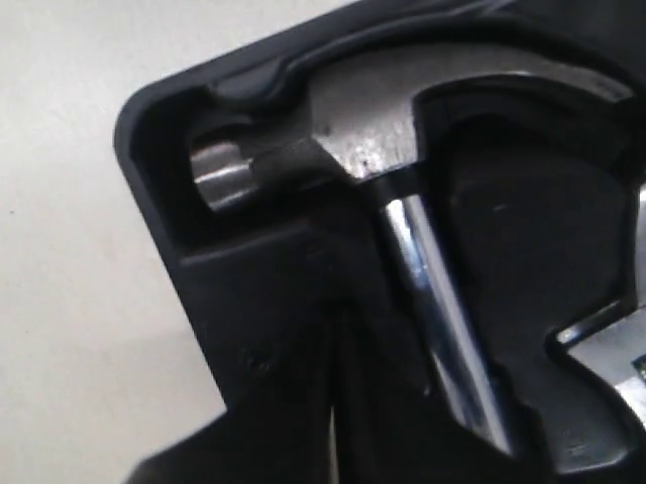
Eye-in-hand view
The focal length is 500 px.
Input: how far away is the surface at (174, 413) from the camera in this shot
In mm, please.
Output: Approx. 160 mm.
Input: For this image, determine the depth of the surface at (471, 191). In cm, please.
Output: Approx. 11.3 cm.
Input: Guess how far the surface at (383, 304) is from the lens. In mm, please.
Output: Approx. 116 mm.
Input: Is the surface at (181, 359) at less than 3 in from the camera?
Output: No.
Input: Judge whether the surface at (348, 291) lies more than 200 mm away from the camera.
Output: No.
